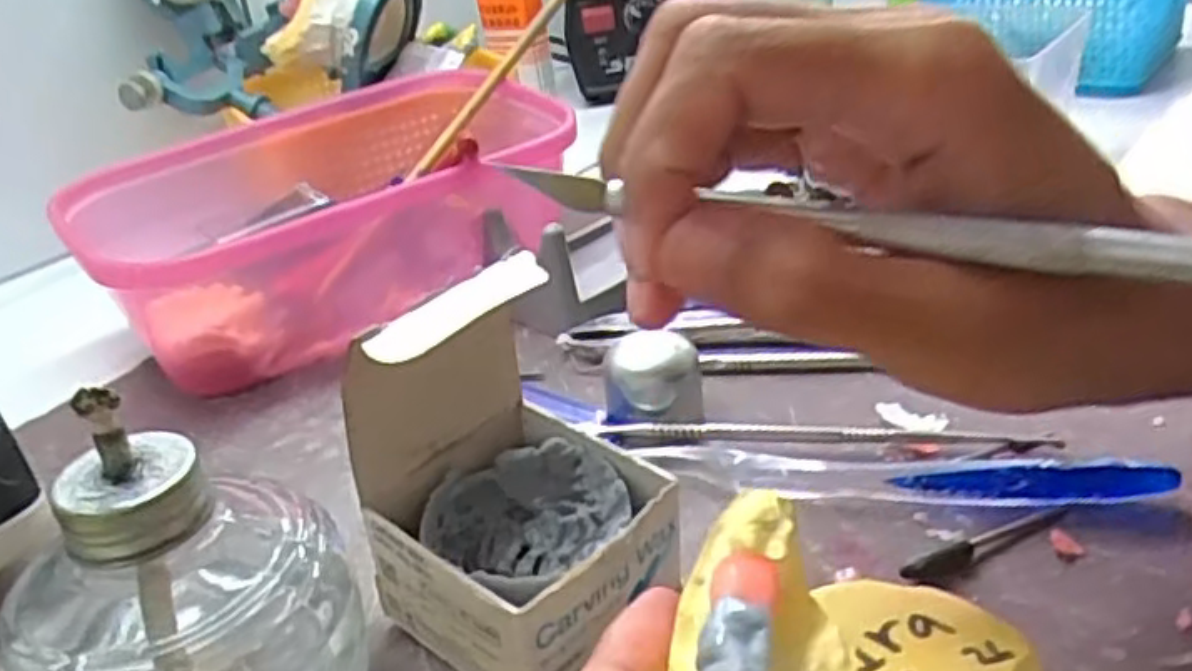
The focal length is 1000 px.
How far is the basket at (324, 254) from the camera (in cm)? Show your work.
Edge pixels: (84, 271), (575, 110)
Real span ≈ 21.5 cm
Span in the image = √((575 − 84)² + (271 − 110)²) = 517 px
Depth = focal length × real span / span in the image = 1000 × 21.5 / 517 = 41.6 cm
